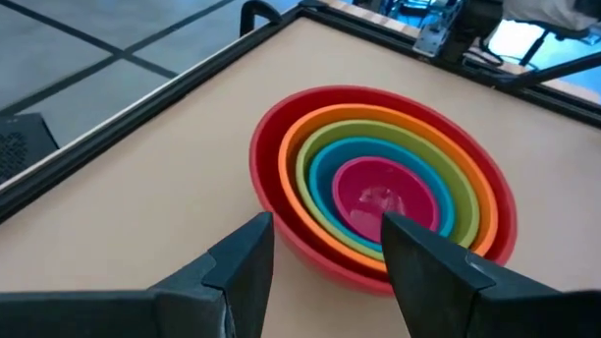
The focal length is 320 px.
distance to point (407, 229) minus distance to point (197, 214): -28.3 cm
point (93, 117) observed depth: 166.2 cm
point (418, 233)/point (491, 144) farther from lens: point (491, 144)
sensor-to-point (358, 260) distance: 24.7 cm
